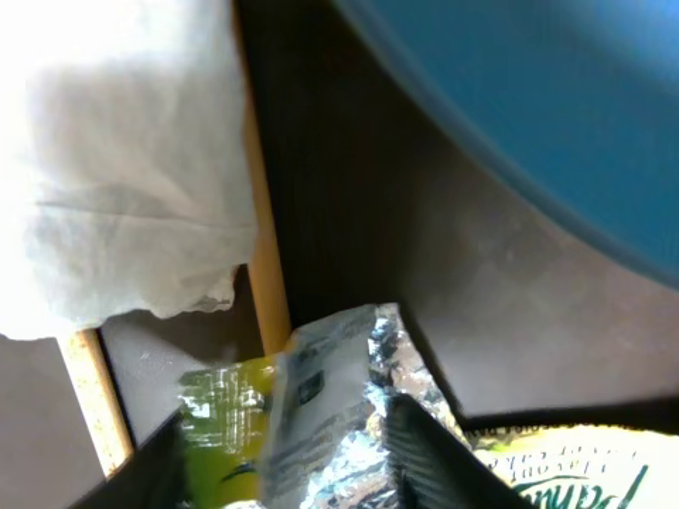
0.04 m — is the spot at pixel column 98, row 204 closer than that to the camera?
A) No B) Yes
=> A
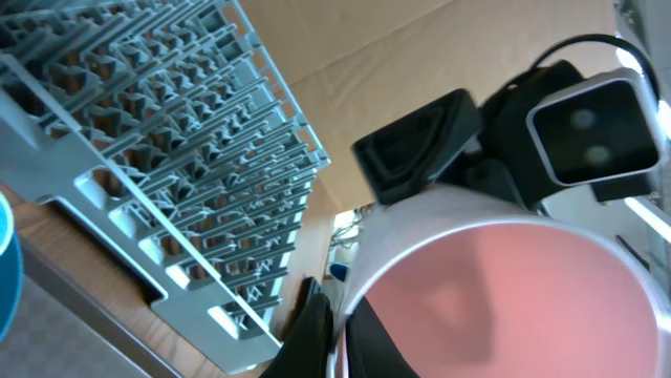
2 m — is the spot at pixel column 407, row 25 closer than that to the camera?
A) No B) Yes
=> B
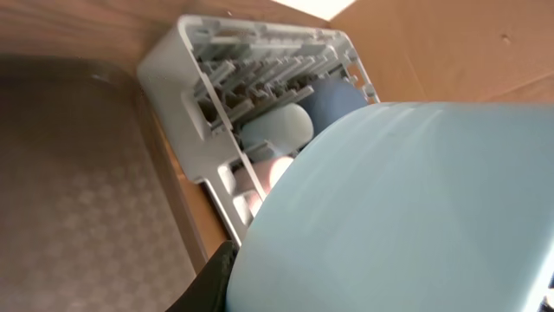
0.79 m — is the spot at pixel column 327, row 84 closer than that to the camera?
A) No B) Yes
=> B
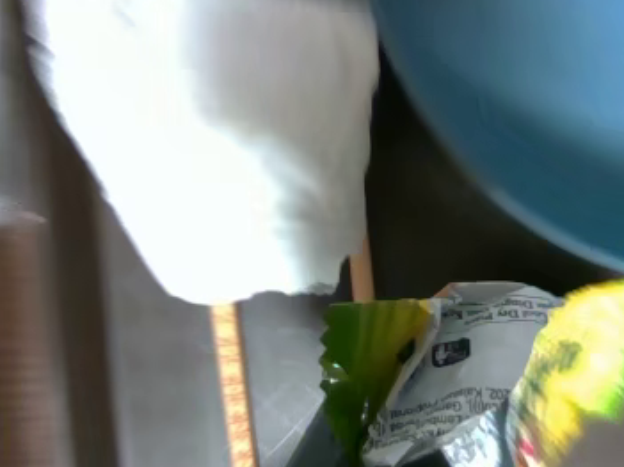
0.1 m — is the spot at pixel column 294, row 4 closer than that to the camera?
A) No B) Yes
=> A
